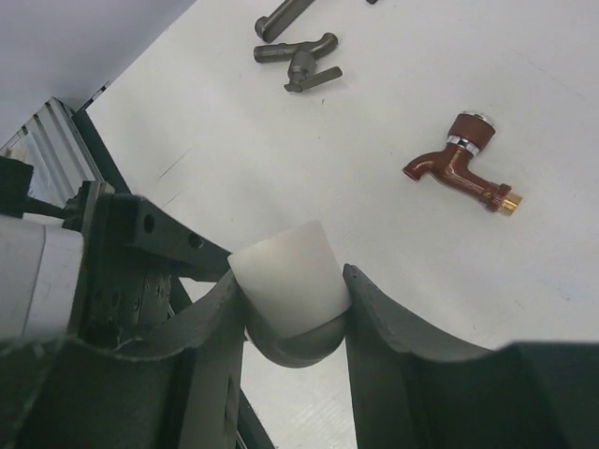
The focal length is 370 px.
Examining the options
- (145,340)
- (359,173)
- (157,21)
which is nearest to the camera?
(145,340)

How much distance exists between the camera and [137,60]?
564 millimetres

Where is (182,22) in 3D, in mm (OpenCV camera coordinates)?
(-177, -311, 547)

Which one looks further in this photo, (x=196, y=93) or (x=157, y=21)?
(x=157, y=21)

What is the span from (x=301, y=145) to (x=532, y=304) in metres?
0.28

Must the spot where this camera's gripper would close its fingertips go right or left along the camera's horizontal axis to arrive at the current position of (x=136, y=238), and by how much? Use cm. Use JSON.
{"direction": "left", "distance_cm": 6.2}

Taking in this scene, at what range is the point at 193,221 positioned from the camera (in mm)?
456

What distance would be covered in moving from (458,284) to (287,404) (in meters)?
0.20

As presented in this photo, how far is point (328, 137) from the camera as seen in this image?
0.42m

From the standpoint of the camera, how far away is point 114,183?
52.1 centimetres

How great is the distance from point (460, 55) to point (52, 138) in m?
0.60

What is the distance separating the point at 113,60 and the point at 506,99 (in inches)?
23.81

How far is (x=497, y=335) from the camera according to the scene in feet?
1.05

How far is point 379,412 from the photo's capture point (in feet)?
0.25

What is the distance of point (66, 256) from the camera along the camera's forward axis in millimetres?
100

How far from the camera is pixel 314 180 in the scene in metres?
0.41

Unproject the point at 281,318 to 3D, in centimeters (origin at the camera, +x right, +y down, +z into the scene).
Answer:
(-0.6, 2.9, 12.0)

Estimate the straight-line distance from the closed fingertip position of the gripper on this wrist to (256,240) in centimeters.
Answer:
27.5

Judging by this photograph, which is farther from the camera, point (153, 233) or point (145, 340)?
point (153, 233)

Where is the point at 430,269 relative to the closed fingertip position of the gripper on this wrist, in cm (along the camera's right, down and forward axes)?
(12.6, 2.2, 20.2)

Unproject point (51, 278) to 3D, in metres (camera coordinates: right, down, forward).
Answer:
(-0.066, 0.013, 0.096)

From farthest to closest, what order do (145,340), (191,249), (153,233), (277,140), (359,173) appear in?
(277,140), (359,173), (191,249), (153,233), (145,340)

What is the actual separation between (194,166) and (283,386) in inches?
11.41

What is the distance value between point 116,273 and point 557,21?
1.501 feet

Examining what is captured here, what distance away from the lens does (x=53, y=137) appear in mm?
580

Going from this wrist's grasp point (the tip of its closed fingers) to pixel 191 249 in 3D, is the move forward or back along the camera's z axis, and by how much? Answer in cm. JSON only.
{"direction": "forward", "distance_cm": 2.3}

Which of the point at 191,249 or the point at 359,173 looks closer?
the point at 191,249
